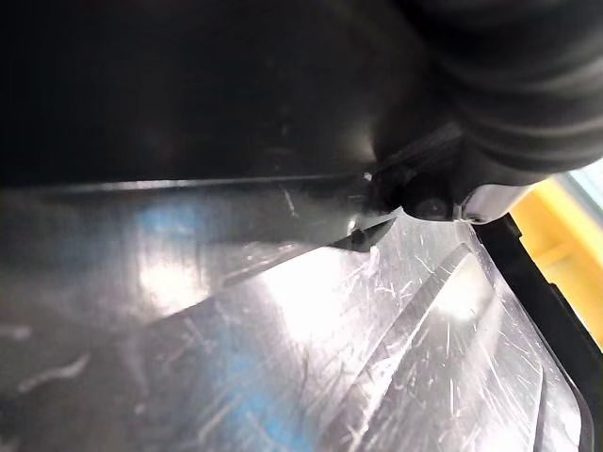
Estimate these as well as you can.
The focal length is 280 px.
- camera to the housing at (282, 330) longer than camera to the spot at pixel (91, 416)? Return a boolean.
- true
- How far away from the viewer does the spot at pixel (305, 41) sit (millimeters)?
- Somewhere near 39 mm.
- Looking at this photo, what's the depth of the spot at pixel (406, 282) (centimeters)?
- It's roughly 11.3 cm from the lens.
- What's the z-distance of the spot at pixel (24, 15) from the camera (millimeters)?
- About 29 mm.
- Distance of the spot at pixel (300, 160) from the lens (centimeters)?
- 6.7 cm or so.
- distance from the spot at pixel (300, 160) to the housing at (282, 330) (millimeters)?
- Around 39 mm.
